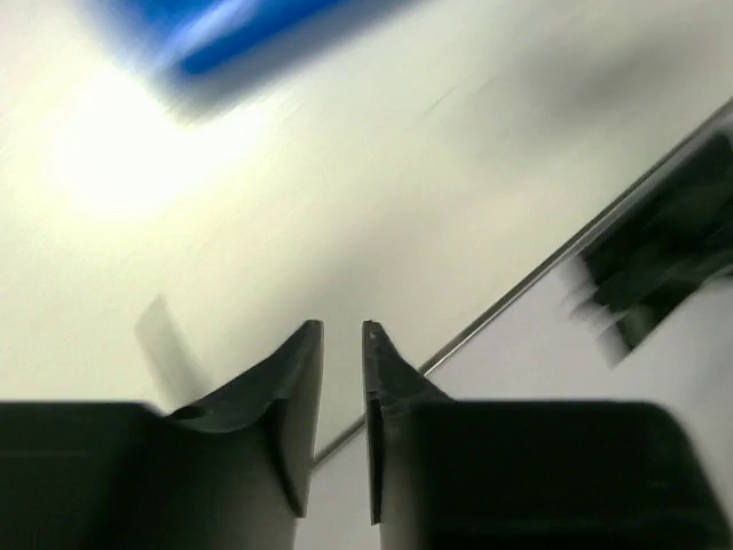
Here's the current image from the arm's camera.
> Depth to the spot at 69,277, please. Measure in inches. Roughly is fine.
11 inches
> Depth to the spot at 724,304, please. Measure in inches. Roughly is fine.
17 inches
> Depth to the spot at 354,448, please. Measure in inches. Roughly is fine.
14 inches
> Depth to the spot at 639,238, please. Measure in inches. Roughly is fine.
15 inches
> Depth to the spot at 557,71, please. Measure in inches. Roughly is fine.
13 inches
